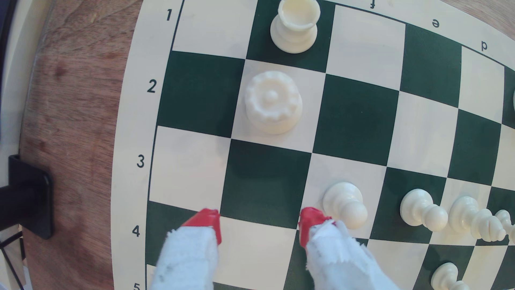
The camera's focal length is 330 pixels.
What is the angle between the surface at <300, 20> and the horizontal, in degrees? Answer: around 3°
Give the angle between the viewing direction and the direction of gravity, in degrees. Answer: around 6°
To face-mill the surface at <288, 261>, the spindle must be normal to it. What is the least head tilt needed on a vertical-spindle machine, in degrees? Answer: around 0°
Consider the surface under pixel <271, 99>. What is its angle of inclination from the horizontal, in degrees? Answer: around 1°
